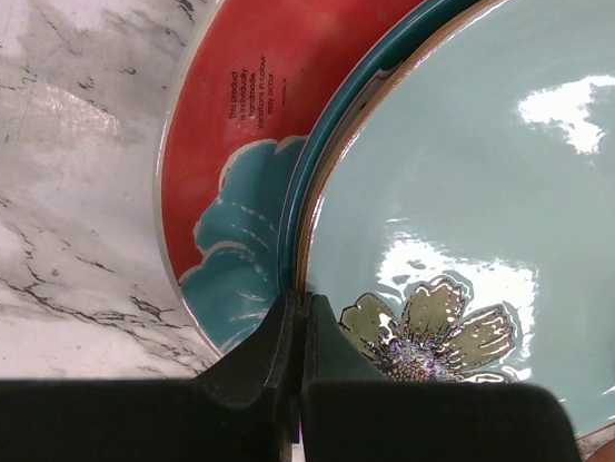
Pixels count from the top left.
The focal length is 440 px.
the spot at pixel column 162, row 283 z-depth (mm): 177
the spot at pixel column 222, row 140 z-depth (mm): 134
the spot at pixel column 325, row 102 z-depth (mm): 143
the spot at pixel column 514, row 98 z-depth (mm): 139
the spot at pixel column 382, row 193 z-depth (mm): 147
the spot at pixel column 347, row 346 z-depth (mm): 94
